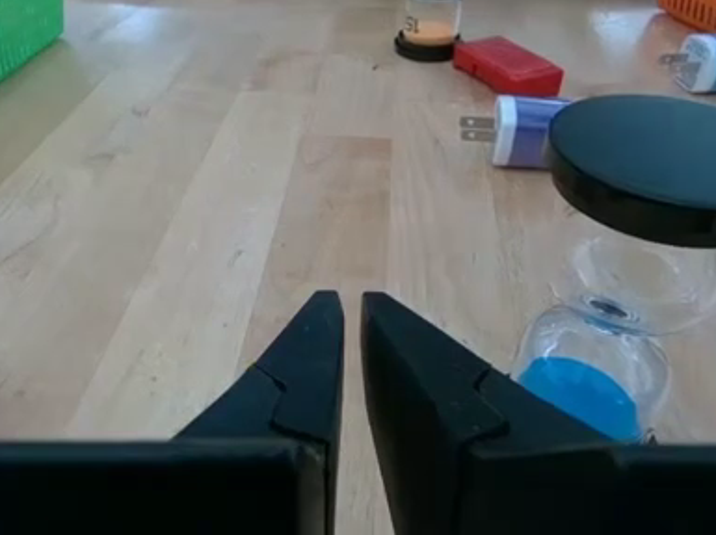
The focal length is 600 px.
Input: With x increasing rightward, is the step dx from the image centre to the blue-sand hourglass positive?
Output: Yes.
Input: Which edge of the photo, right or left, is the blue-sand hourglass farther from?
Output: Left.
